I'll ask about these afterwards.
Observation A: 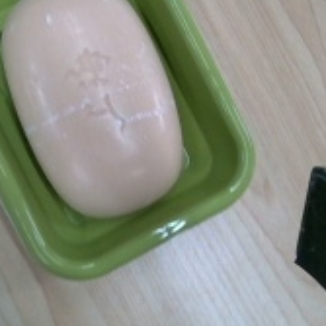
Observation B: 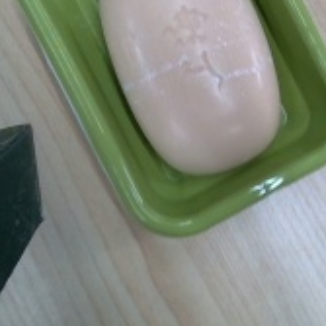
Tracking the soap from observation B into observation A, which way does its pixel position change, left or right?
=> left
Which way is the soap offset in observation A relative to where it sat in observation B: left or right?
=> left
